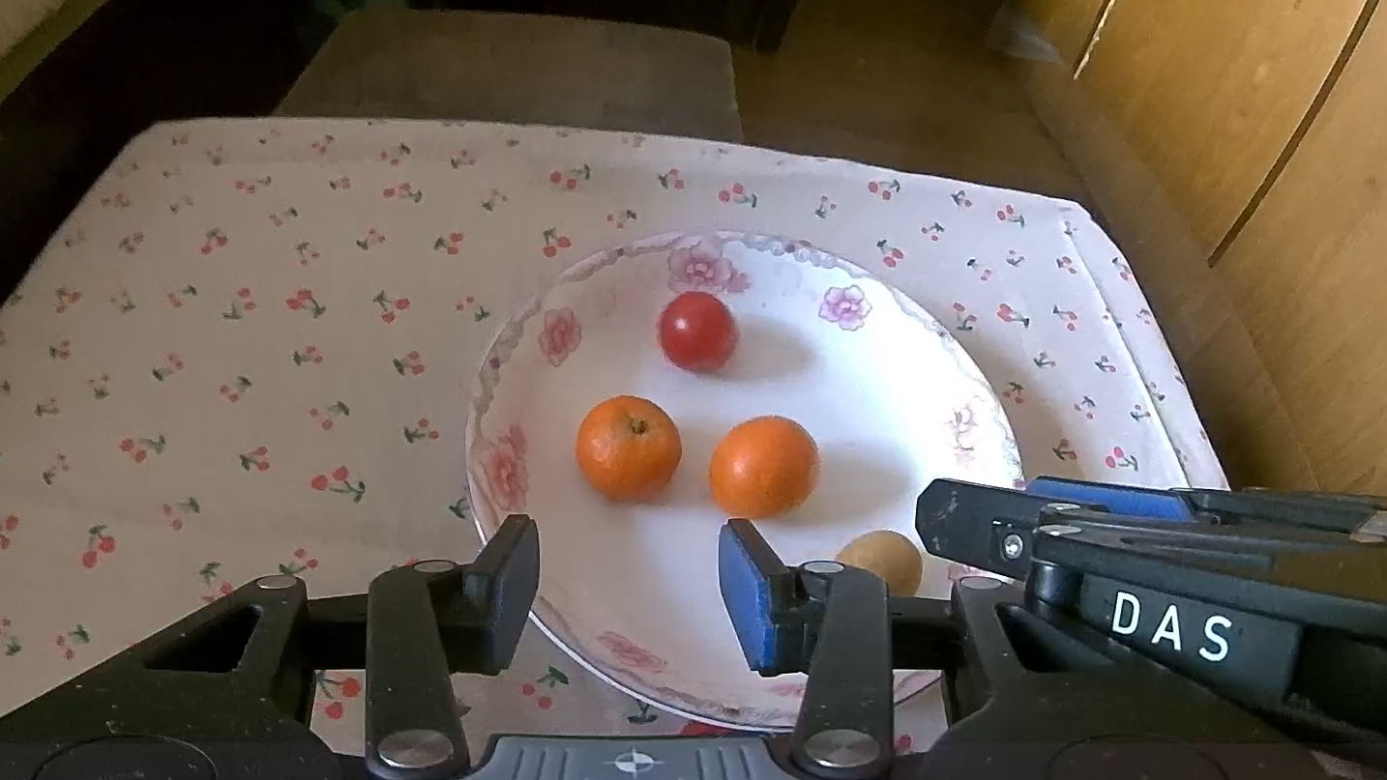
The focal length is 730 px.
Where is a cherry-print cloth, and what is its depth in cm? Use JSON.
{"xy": [249, 343], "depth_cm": 25.5}
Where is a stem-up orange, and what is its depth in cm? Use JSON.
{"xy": [628, 447], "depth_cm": 22.0}
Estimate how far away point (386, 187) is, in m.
0.320
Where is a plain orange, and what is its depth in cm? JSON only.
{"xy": [764, 467], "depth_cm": 21.4}
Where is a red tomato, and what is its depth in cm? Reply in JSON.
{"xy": [697, 330], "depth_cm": 25.2}
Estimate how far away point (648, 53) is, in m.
0.443
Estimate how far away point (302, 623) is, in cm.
8.6
